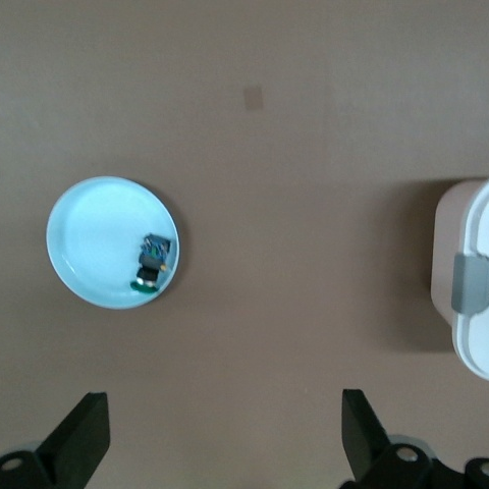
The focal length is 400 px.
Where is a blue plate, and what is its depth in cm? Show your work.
Position in the image: (99, 223)
Edges: (47, 242), (178, 242)
Apparent size = 178 - 47 = 131 px
Real size: about 18.3 cm
Depth = focal length * real size / apparent size = 400 * 18.3 / 131 = 55.9 cm
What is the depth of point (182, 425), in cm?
62.7
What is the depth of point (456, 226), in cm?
42.0
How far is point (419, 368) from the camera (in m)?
0.594
